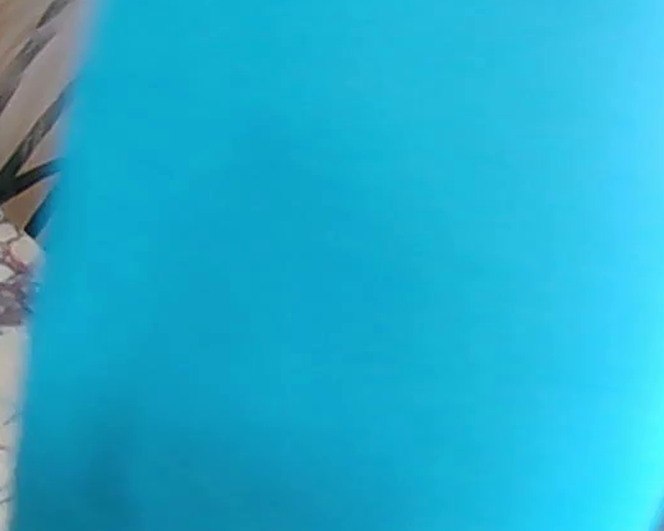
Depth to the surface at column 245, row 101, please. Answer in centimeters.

The depth is 8.8 cm.

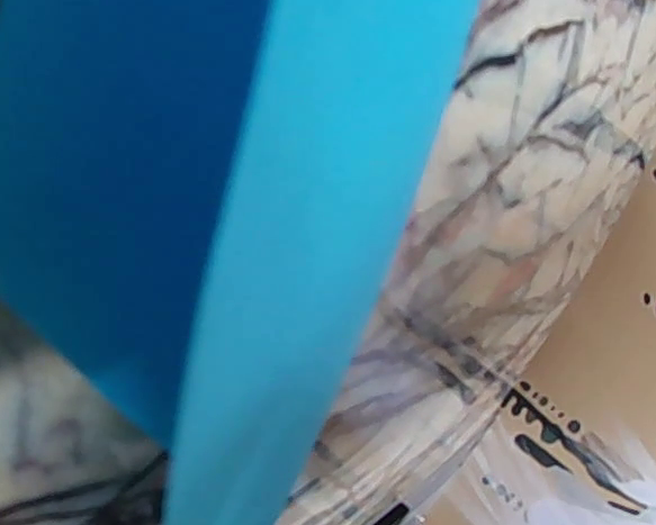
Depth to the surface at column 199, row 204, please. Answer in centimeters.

The depth is 6.4 cm.

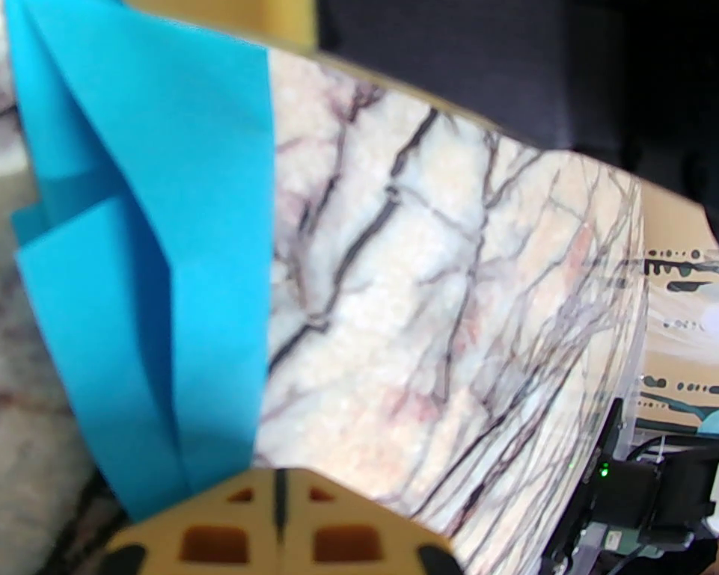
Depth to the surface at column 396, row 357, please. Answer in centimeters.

The depth is 13.2 cm.

